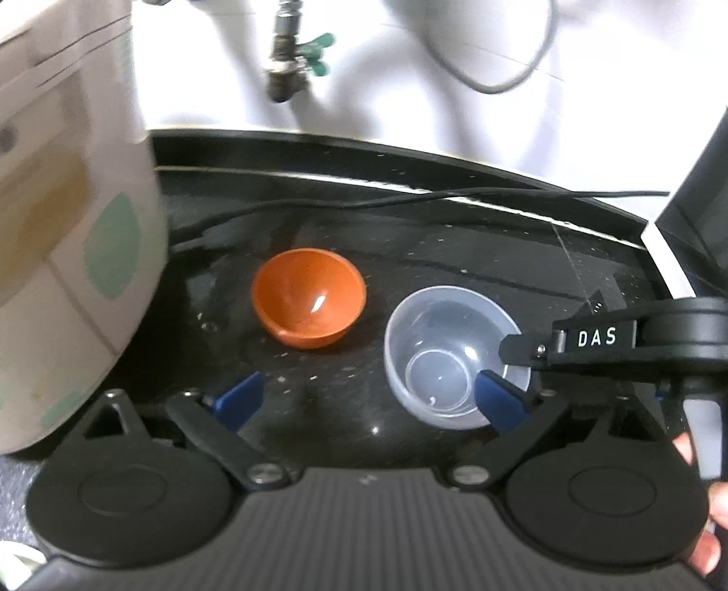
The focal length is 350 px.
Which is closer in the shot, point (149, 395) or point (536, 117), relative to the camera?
point (149, 395)

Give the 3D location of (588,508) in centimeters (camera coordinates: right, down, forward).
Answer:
(3.9, 3.7, 4.3)

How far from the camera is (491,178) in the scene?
0.333 metres

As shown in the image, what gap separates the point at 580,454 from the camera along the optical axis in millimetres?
59

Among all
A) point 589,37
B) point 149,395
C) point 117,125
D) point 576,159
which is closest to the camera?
point 117,125

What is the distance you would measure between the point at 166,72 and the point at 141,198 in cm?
19.0

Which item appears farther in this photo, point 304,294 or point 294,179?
point 294,179

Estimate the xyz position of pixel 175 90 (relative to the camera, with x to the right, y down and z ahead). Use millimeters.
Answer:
(-183, -197, 259)

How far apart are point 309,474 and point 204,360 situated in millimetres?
162

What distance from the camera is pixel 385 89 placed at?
274mm

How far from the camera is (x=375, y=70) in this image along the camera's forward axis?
0.852ft

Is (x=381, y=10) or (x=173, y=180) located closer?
(x=381, y=10)

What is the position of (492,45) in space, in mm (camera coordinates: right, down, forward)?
(111, -215, 231)

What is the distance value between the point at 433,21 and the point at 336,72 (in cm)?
9.7

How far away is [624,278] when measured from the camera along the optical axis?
337 mm

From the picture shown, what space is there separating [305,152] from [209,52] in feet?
0.453

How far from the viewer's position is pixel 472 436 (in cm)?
19.7

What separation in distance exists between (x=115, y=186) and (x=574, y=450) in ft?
0.626

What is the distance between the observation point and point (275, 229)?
27.3cm

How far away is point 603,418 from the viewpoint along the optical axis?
0.072 m

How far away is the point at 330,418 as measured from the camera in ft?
0.625

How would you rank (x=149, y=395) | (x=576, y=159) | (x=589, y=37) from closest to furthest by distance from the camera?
1. (x=149, y=395)
2. (x=589, y=37)
3. (x=576, y=159)

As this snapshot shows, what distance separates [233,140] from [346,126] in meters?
0.111
